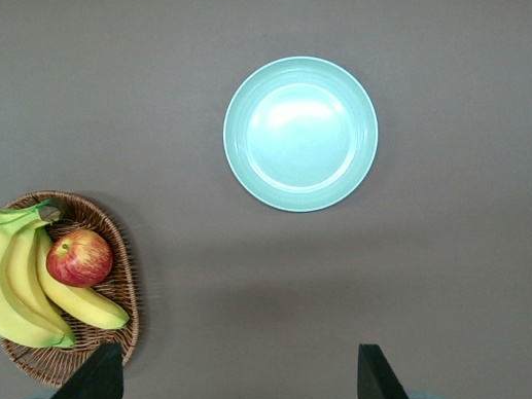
Query: For a close-range photo scan at the same distance, which of the pale mint-green plate located at x=300, y=124 or the apple located at x=79, y=259 would take fewer shots to cover completely?
Result: The apple
Query: Suppose a life-size photo of the apple located at x=79, y=259 is scaled to the real-world size of the pale mint-green plate located at x=300, y=124. Does it get enlarged?
Result: Yes
Query: If I add a logo on one half, which half keeps it off the apple located at x=79, y=259, left or right?
Result: Right
